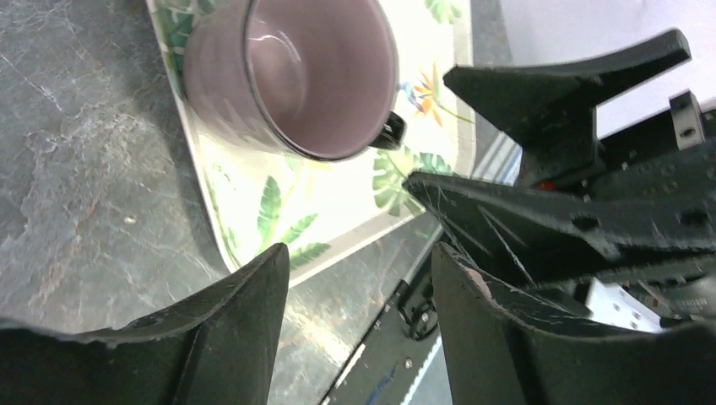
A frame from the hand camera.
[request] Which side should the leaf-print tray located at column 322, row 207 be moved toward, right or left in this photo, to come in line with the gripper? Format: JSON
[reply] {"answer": "right"}
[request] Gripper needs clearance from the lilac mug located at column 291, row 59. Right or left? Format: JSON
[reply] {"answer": "right"}
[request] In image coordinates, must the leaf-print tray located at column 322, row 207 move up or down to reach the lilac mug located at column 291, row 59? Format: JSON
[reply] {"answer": "up"}
